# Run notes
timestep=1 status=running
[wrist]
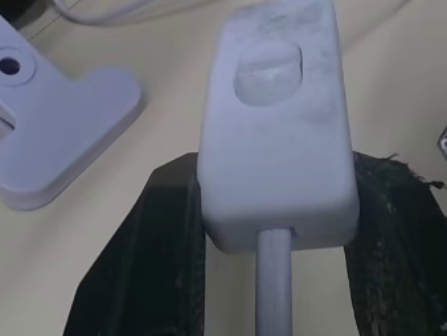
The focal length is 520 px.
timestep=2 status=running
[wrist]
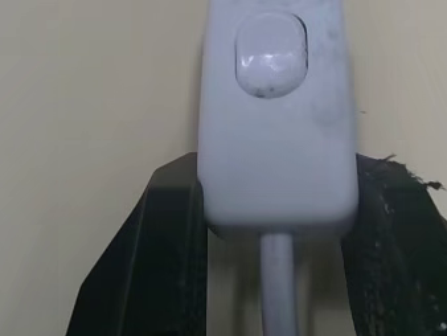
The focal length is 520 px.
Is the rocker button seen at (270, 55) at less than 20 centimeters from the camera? Yes
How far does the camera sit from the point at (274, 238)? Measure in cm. 7.8 centimeters
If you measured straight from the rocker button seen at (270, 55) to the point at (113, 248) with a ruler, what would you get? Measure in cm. 3.8 centimeters
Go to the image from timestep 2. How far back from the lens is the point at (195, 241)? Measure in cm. 7.2 centimeters
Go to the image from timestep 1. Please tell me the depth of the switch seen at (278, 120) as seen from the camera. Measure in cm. 8.8 centimeters
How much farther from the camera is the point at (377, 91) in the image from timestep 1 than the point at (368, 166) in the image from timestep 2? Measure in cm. 14.2 centimeters
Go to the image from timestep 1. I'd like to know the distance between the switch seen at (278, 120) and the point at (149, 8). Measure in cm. 21.3 centimeters
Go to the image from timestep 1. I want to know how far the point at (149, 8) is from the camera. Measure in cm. 27.9 centimeters
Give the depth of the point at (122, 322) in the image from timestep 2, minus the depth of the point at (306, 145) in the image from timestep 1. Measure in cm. -2.1 centimeters
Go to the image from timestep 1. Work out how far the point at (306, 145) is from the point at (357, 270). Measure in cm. 2.4 centimeters
